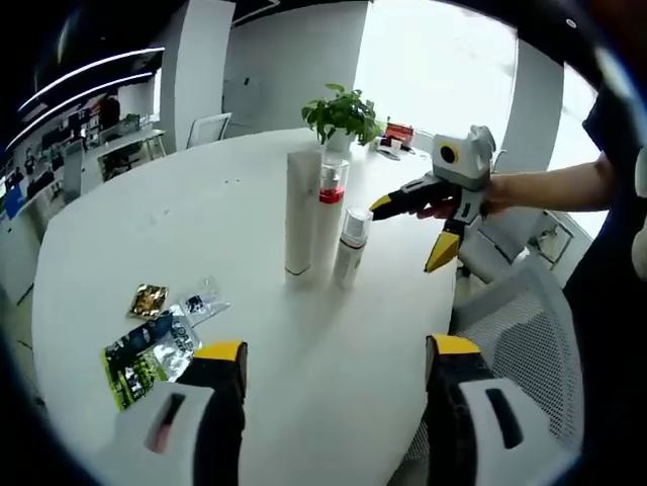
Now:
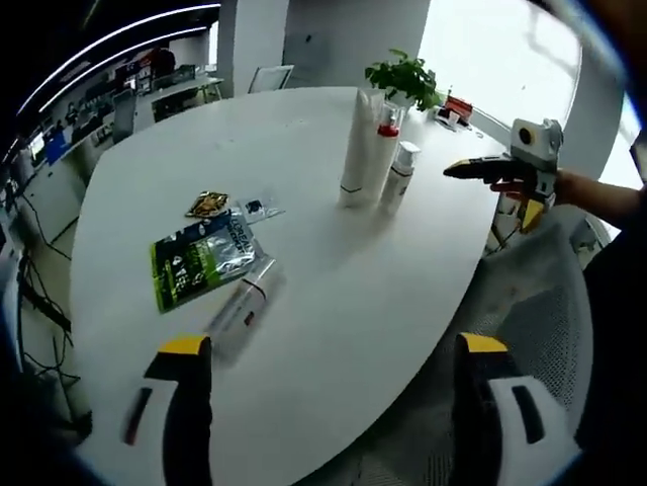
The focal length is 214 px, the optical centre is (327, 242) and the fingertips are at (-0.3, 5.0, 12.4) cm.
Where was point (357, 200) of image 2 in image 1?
[307, 278]
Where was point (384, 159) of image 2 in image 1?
[330, 226]
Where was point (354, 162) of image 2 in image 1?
[296, 239]
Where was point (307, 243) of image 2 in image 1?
[260, 343]
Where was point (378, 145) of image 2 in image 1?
[321, 212]
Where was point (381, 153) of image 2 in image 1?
[326, 220]
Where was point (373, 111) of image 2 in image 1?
[311, 179]
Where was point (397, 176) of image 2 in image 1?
[349, 249]
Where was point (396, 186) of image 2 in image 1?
[349, 260]
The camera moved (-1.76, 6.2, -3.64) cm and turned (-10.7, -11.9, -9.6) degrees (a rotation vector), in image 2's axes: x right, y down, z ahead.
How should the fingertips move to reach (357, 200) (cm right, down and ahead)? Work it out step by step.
Same point in image 1: (307, 278)
Lens distortion: small
Without the rotation = (307, 278) rotated by (10.7, 11.9, 9.6) degrees = (349, 238)
Shift in y = 238 - 200 = 38 px
Pixels from centre = 238 - 242 = -4 px
Depth = (focal length * move down - pixels from centre * move ahead) / shift = (214 * 6.2 - (-4) * (-3.64)) / 38 = (1326.8 - 14.56) / 38 = 1312.24 / 38 = 34.5 cm
Right of the camera = (x - centre x) * depth / focal length = (357 - 327) * 34.5 / 214 = 4.8 cm
Down from the camera = (y - centre y) * depth / focal length = (200 - 242) * 34.5 / 214 = -6.8 cm
Offset = (right, down, depth) - fingertips = (4.8, -6.8, 34.5) - (-0.3, 5.0, 12.4) = (5.1, -11.8, 22.1) cm
If I closed now, would that point be between the fingertips? no
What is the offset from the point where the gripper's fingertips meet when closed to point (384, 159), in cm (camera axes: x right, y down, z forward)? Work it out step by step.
Same point in image 1: (330, 226)
Lens distortion: too large to triangulate
Estimated depth ≈ 30.6 cm
Right of the camera ≈ 8.8 cm
Down from the camera ≈ -12.8 cm
Offset = (right, down, depth) - fingertips = (8.8, -12.8, 30.6) - (-0.3, 5.0, 12.4) = (9.1, -17.8, 18.2) cm
If I closed now, would that point be between the fingertips? no
